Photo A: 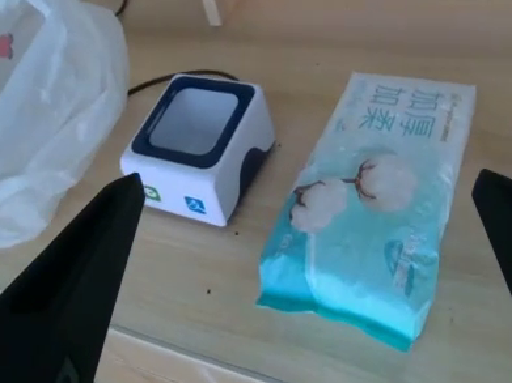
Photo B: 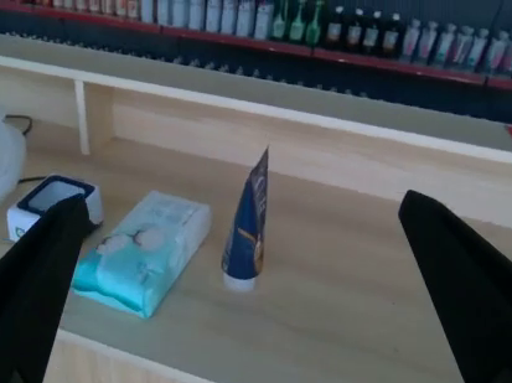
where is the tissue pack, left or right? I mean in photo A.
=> right
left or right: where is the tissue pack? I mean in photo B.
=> left
